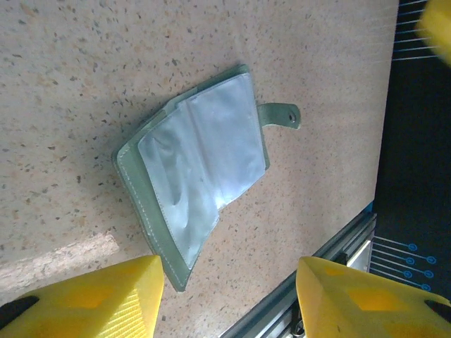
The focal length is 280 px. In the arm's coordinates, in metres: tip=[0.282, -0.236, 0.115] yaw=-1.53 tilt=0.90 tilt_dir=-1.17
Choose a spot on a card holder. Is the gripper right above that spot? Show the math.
Card holder: at (198, 170)
Where the gripper would land: (94, 204)
Gap right in the picture ≈ 0.068 m
Gap up in the picture ≈ 0.012 m
Picture right, in the arm's axes = (cos(yaw), sin(yaw)) = (cos(-1.53), sin(-1.53)) = (0.041, -0.999)
Picture up, in the arm's axes = (-sin(yaw), cos(yaw)) = (0.999, 0.041)
Move = gap right × picture right + gap up × picture up = 0.068 × (0.041, -0.999) + 0.012 × (0.999, 0.041) = (0.015, -0.067) m
Target = tip + move = (0.282, -0.236) + (0.015, -0.067) = (0.297, -0.303) m
Length of the move = √(0.015² + (-0.067)²) = 0.069 m
Lined up (within 0.02 m)? 0.069 ≥ 0.02, so no
